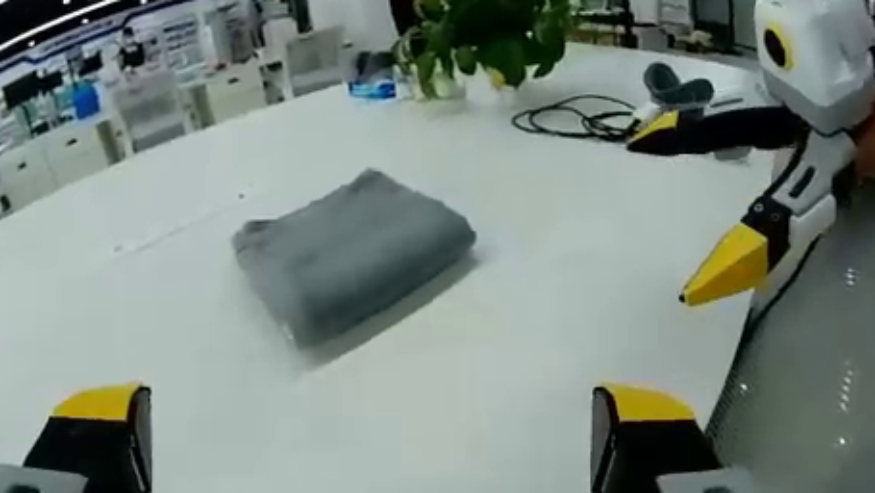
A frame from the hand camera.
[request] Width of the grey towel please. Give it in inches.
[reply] Something like 7.5 inches.
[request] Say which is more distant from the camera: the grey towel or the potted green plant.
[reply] Farther: the potted green plant
